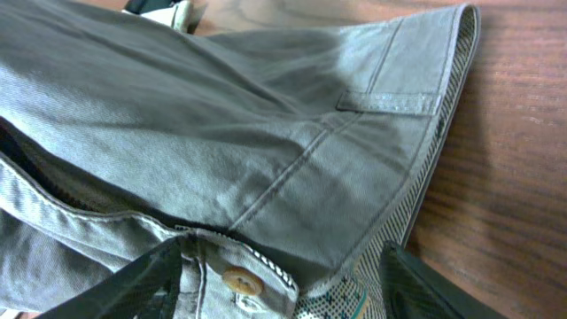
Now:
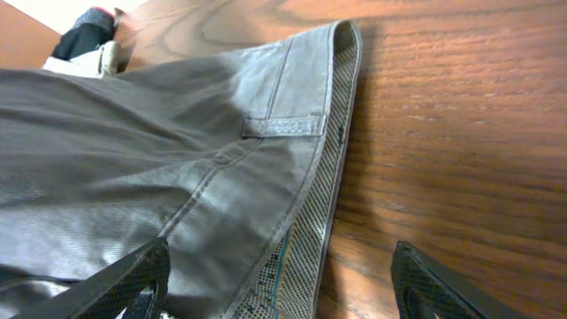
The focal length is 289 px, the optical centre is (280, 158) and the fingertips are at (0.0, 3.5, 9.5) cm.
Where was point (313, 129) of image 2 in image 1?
[424, 108]
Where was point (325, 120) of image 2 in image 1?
[440, 100]
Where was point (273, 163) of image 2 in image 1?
[377, 136]
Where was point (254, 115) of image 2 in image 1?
[354, 89]
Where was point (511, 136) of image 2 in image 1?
out of view
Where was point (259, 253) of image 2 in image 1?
[369, 223]
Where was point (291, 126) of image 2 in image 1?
[396, 103]
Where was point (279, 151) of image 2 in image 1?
[381, 127]
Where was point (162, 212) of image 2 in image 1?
[275, 163]
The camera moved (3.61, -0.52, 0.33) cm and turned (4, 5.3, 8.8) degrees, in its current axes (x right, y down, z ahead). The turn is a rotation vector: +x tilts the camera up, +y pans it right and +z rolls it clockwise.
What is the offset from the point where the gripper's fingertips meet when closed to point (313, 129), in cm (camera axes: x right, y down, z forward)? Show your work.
In image 1: (424, 108)
Lens distortion: small
Corrected for the turn = (424, 108) rotated by (-4, -5.3, -8.8) degrees = (383, 112)
Disparity in x = 383 − 313 = 70 px
Pixels from centre = 383 − 280 = 103 px
Depth = (focal length × move right − pixels from centre × move ahead) / disparity = (289 × 3.61 − 103 × 0.33) / 70 = (1043.29 − 33.99) / 70 = 1009.3 / 70 = 14.4 cm
Right of the camera = (x − centre x) × depth / focal length = (313 − 280) × 14.4 / 289 = 1.6 cm
Down from the camera = (y − centre y) × depth / focal length = (129 − 158) × 14.4 / 289 = -1.4 cm
Offset = (right, down, depth) − fingertips = (1.6, -1.4, 14.4) − (0.0, 3.5, 9.5) = (1.6, -4.9, 4.9) cm
Would the fingertips close on that exact spot? no
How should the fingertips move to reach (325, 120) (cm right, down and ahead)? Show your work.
In image 1: (440, 100)
Lens distortion: small
Corrected for the turn = (440, 100) rotated by (-4, -5.3, -8.8) degrees = (396, 102)
Disparity in x = 396 − 325 = 71 px
Pixels from centre = 396 − 280 = 116 px
Depth = (focal length × move right − pixels from centre × move ahead) / disparity = (289 × 3.61 − 116 × 0.33) / 71 = (1043.29 − 38.28) / 71 = 1005.01 / 71 = 14.2 cm
Right of the camera = (x − centre x) × depth / focal length = (325 − 280) × 14.2 / 289 = 2.2 cm
Down from the camera = (y − centre y) × depth / focal length = (120 − 158) × 14.2 / 289 = -1.9 cm
Offset = (right, down, depth) − fingertips = (2.2, -1.9, 14.2) − (0.0, 3.5, 9.5) = (2.2, -5.4, 4.7) cm
Would the fingertips close on that exact spot? no
